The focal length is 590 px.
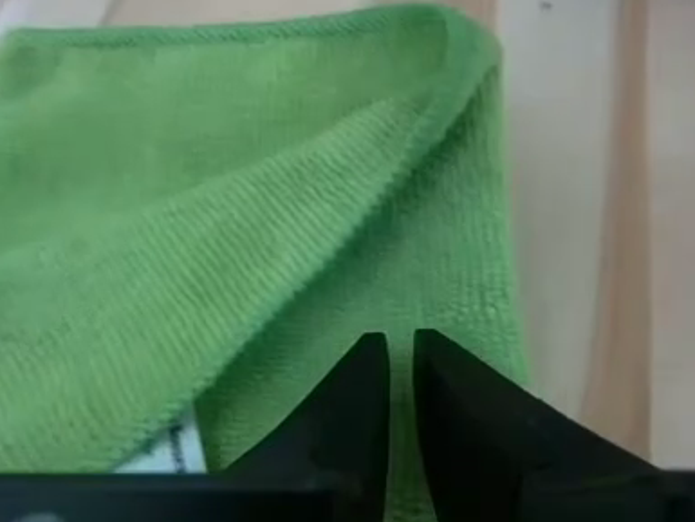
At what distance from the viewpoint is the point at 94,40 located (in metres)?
0.178

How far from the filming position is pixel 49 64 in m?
0.176

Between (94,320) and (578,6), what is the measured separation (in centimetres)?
16.3

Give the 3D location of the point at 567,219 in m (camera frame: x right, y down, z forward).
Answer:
(0.055, -0.010, 0.147)

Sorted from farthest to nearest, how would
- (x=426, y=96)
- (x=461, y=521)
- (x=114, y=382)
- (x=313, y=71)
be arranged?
(x=313, y=71) > (x=426, y=96) > (x=114, y=382) > (x=461, y=521)

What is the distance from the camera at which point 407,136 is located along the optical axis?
0.441 ft

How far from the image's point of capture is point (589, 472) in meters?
0.058

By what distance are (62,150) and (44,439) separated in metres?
0.082

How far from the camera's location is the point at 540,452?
0.062 meters

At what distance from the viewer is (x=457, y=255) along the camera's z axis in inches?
5.08

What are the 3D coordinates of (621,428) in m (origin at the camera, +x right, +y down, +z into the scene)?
(0.058, 0.036, 0.125)

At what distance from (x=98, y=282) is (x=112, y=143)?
0.156ft

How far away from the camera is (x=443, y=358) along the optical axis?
0.091 meters

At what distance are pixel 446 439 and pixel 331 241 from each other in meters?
0.057

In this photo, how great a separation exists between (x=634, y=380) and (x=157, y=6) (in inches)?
7.41

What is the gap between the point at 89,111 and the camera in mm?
165

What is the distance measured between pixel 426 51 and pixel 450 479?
0.115 metres

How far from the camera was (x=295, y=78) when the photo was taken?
0.164 meters

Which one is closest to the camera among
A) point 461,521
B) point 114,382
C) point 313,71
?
point 461,521

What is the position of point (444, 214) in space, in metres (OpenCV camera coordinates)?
(0.022, -0.011, 0.134)

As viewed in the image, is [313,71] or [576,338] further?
[313,71]

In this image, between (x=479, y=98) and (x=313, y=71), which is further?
(x=313, y=71)
